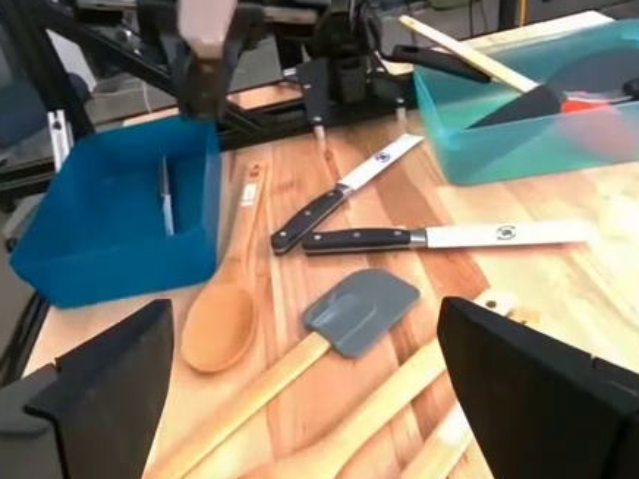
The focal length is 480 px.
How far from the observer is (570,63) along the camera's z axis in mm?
560

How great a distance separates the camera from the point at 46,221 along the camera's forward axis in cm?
47.7

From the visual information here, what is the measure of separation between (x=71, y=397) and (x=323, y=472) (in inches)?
10.50

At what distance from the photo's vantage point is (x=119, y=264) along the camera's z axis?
1.357 ft

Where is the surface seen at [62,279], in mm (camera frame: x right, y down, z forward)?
(-238, 37, 418)

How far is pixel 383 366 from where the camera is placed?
35.2cm

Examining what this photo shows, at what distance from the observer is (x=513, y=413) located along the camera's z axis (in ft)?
0.274

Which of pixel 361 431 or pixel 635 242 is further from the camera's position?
pixel 635 242

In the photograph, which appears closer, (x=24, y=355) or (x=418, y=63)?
(x=24, y=355)

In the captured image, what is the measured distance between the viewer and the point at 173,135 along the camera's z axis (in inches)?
23.72

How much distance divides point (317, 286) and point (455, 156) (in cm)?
18.6

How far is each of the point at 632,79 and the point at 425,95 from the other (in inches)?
7.37

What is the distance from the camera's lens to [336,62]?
23.75 inches

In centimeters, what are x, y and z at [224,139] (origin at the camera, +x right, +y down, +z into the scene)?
(-12.9, -13.6, 63.5)

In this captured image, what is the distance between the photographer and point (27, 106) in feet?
6.390

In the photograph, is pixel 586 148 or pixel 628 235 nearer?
pixel 628 235

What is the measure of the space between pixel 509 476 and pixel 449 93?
0.565m

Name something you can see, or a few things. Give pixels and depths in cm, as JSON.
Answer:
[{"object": "blue tray", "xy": [122, 211], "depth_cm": 56.1}]
